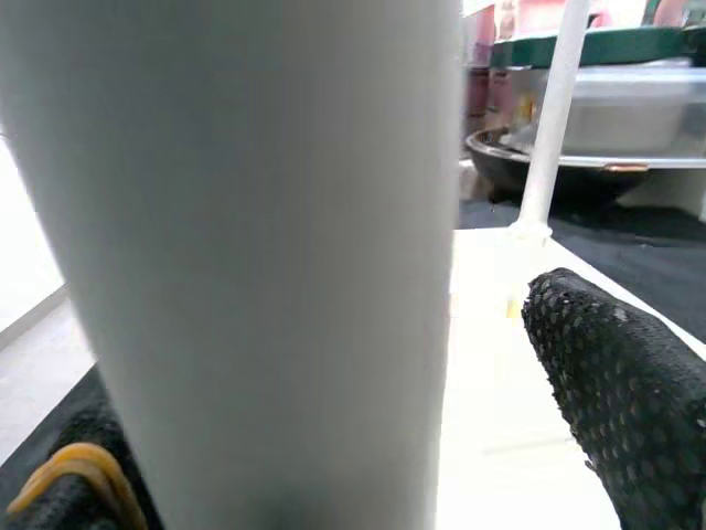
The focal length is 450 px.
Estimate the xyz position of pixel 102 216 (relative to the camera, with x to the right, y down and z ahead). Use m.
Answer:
(-0.028, -0.005, 0.049)

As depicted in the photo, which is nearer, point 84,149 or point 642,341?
point 84,149

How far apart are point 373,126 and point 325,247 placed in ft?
0.05

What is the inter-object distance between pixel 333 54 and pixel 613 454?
6.7cm

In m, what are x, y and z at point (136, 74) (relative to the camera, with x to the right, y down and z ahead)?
(-0.022, -0.019, 0.045)

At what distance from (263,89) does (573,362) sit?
6.7 cm

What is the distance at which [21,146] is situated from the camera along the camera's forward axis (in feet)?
0.16

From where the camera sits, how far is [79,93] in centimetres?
4.5

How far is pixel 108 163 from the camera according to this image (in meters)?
0.05

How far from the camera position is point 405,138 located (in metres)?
0.05

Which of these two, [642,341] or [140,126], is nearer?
[140,126]

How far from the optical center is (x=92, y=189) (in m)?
0.05

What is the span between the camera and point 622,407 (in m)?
0.07

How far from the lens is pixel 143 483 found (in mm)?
63

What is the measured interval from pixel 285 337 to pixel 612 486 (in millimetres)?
53

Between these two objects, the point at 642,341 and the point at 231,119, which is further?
the point at 642,341

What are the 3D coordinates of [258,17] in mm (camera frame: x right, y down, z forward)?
(-10, -25, 45)

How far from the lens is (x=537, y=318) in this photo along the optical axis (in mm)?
91

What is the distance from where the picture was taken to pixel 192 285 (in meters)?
0.05

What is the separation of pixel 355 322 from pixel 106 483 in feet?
0.14
